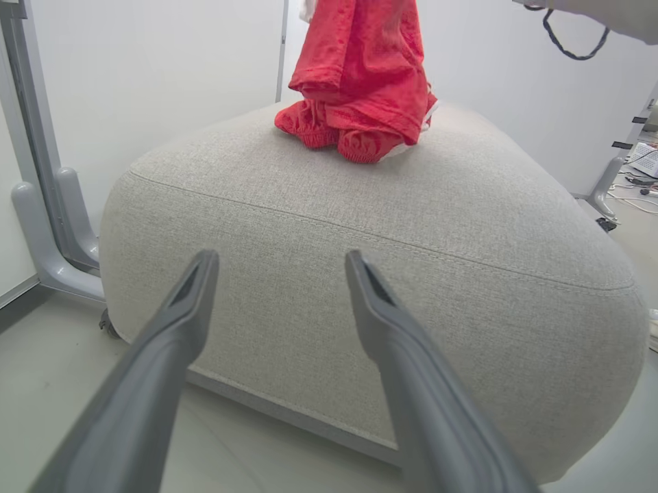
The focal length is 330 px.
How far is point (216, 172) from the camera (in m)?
0.344
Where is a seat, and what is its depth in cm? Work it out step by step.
Location: (471, 226)
Edge pixels: (130, 167), (641, 372)
Span in pixels = √((641 - 130)² + (372 - 167)²) = 551 px
Real span ≈ 51.2 cm
Distance = focal length · real span / span in pixels = 330 · 51.2 / 551 = 30.7 cm
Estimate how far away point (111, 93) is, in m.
0.626
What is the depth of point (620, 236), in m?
1.071
